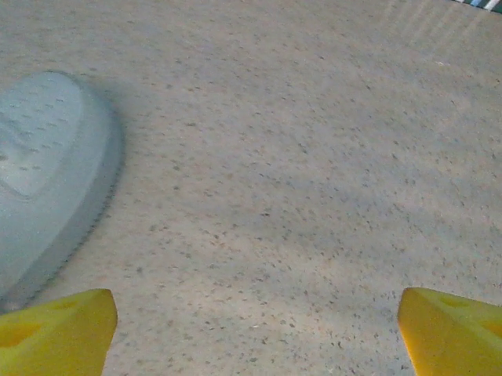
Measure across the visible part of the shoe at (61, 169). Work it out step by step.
Physical size ≈ 13.3 cm
Edge pixels: (61, 73), (61, 265)
Size in pixels = 265 − 73 = 192 px
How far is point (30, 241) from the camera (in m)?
0.179
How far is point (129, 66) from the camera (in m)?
0.287
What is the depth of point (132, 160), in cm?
25.0
